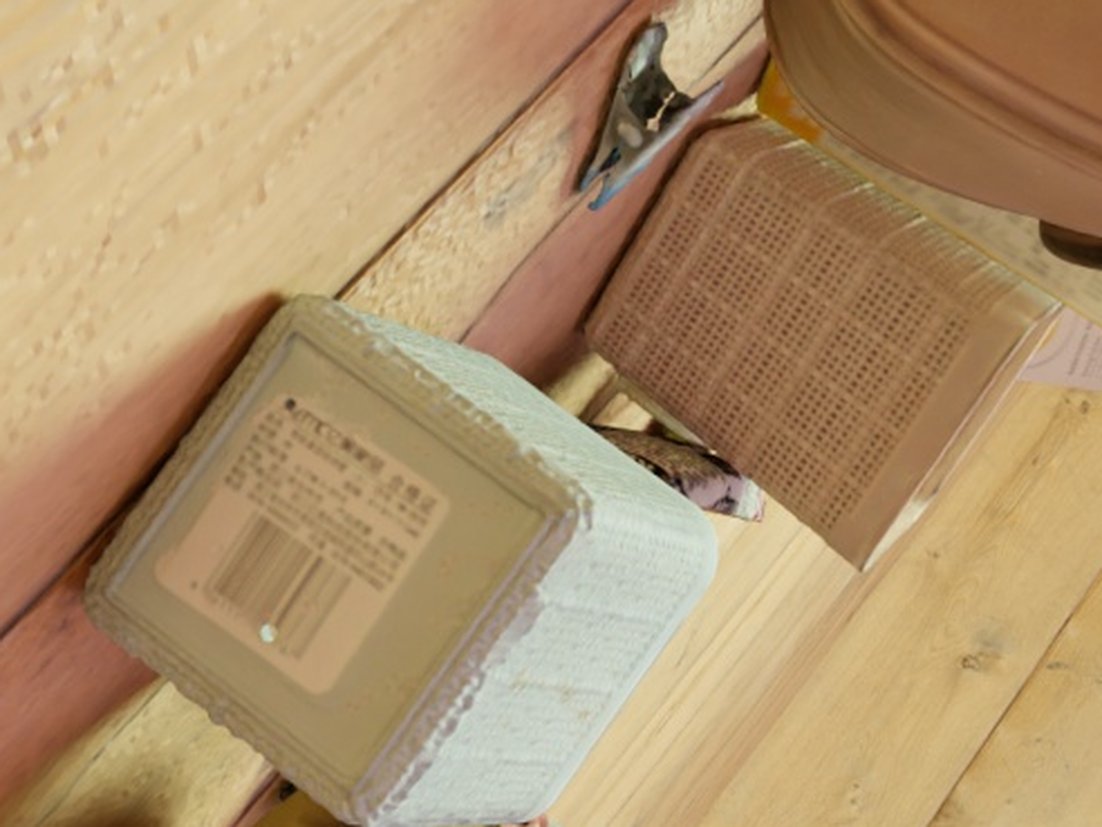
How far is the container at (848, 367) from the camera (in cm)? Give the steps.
Opposite edges: (648, 209), (966, 440)
Actual size ~ 11.8 cm
Apparent size = sqrt((966 - 648)**2 + (440 - 209)**2) = 393 px
Focal length ~ 2060 px
Depth = focal length * actual size / apparent size = 2060 * 11.8 / 393 = 61.9 cm
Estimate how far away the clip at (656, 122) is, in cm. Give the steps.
Opposite edges: (587, 206), (721, 80)
Actual size ~ 4.5 cm
Apparent size = sqrt((721 - 587)**2 + (206 - 80)**2) = 184 px
Depth = focal length * actual size / apparent size = 2060 * 4.5 / 184 = 50.4 cm
